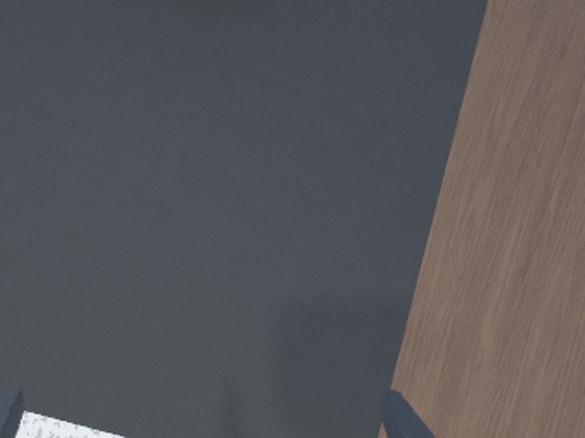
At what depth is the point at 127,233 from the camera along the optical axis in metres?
0.351

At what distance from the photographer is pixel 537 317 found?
1138 mm

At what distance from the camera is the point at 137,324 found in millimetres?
349

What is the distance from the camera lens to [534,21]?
1181mm

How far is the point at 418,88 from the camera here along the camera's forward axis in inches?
15.74

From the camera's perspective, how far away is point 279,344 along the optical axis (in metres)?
0.367

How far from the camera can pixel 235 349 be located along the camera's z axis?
361mm

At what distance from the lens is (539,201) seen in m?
1.156
